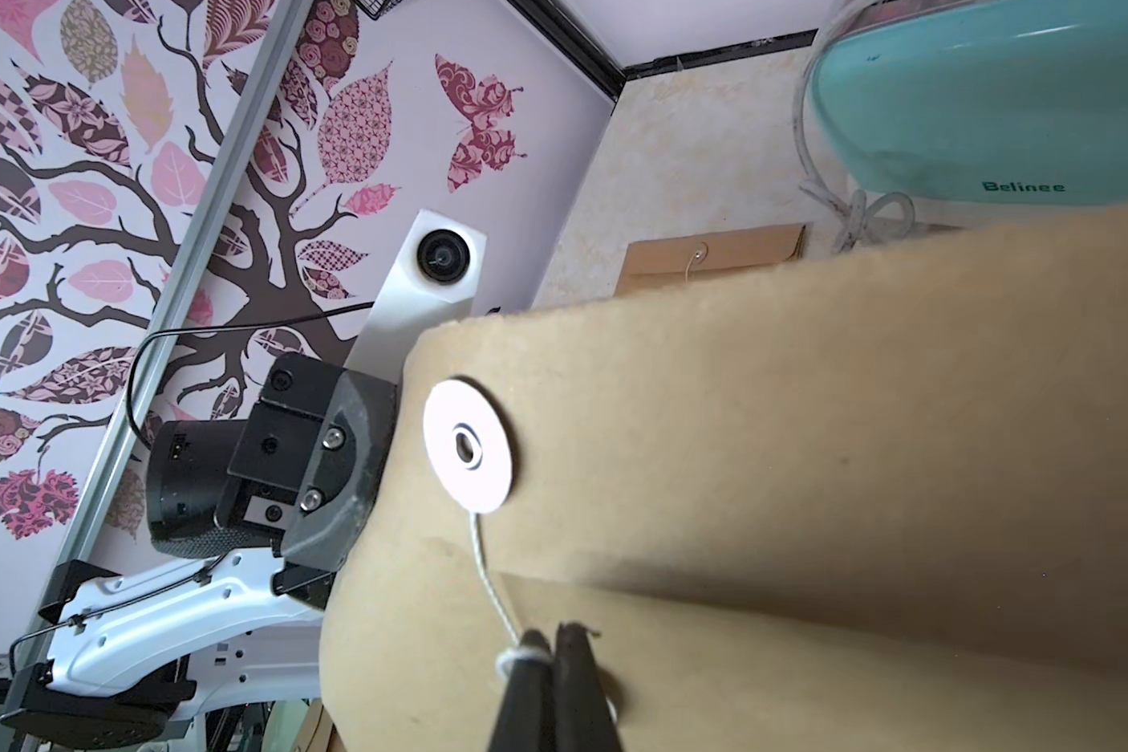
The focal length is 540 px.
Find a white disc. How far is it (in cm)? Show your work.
Position in the image: (468, 450)
Opposite edges: (444, 381), (491, 511)
Size in the image = sqrt((491 - 444)^2 + (511 - 381)^2) = 138 px
Real size: about 2.7 cm
Distance = focal length * real size / size in the image = 540 * 2.7 / 138 = 10.6 cm
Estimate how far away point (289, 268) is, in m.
0.722
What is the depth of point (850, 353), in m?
0.062
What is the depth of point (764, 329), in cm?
6.7
